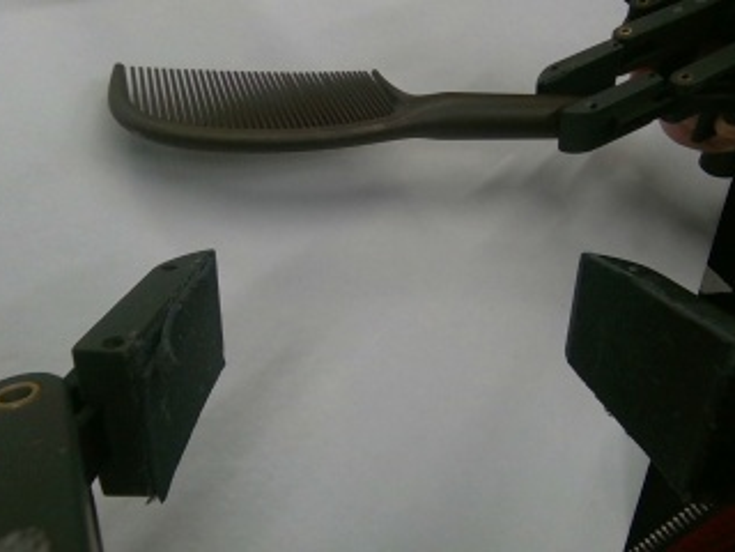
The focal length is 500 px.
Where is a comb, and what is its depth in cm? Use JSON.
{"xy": [203, 109], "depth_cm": 19.2}
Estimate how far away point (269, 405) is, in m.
0.15
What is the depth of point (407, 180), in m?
0.23
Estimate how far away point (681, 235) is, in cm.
29.8
